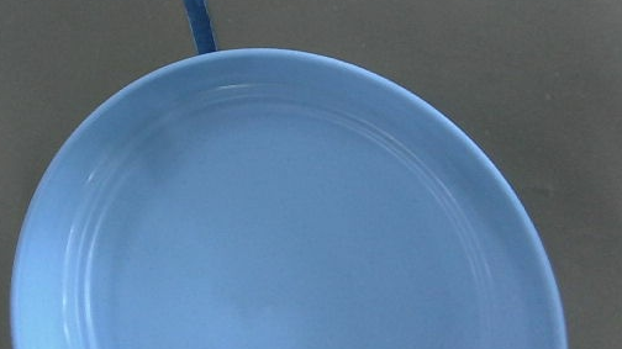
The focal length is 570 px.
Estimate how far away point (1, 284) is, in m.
0.26
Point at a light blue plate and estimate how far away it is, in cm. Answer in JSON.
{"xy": [261, 205], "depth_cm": 22.5}
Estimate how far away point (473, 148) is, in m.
0.19
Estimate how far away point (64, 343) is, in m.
0.24
